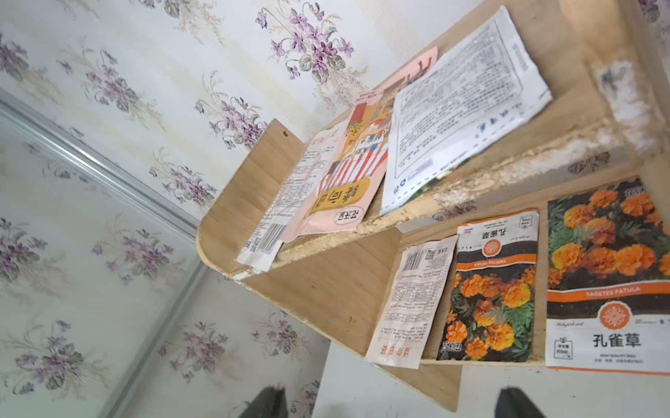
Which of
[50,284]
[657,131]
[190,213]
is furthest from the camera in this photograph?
[190,213]

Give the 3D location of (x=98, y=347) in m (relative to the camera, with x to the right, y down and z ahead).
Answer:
(-0.432, 0.241, 0.709)

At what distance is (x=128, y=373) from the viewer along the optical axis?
2.294 feet

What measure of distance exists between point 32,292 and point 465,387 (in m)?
0.77

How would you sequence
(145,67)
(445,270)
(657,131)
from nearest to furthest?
(657,131), (445,270), (145,67)

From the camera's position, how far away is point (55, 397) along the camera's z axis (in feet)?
2.13

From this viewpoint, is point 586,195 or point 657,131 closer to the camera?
point 657,131

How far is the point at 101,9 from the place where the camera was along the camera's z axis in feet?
1.89

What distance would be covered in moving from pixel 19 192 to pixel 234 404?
22.36 inches

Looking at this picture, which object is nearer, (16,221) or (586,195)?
(586,195)

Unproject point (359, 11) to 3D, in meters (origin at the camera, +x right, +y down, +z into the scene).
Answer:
(0.036, -0.250, 0.465)

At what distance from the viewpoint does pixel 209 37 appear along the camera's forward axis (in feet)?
1.83

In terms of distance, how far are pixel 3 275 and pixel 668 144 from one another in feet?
2.92

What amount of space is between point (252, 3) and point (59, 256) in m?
0.57

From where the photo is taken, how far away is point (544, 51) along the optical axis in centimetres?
17.1

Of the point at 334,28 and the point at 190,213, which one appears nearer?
the point at 334,28

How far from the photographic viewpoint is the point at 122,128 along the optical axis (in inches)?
28.69

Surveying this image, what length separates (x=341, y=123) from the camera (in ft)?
1.25

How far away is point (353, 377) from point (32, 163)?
0.76 m

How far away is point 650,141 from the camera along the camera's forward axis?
111 mm

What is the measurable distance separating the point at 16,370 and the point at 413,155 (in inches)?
29.78

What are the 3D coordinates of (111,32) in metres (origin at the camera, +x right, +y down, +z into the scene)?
(-0.344, -0.258, 0.597)

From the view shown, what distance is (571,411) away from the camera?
41.4 centimetres
